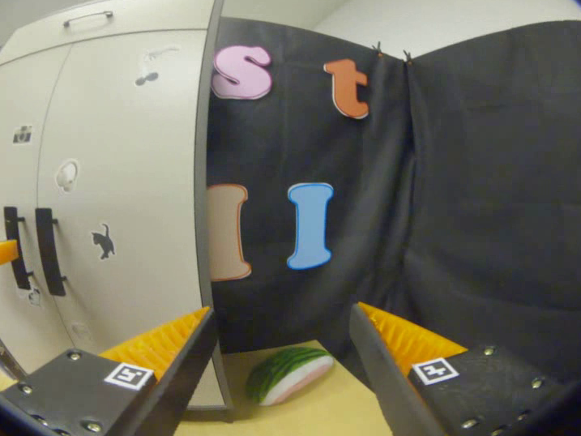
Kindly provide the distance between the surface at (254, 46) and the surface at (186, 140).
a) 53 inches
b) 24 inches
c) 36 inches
b
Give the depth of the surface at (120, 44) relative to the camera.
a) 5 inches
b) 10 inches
b
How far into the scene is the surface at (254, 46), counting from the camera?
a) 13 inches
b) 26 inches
b
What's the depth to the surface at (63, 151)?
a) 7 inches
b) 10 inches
b
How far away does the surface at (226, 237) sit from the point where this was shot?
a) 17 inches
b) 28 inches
b
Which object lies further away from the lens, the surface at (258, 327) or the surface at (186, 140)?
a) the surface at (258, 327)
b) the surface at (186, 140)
a
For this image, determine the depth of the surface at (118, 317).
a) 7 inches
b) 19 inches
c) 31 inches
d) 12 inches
d
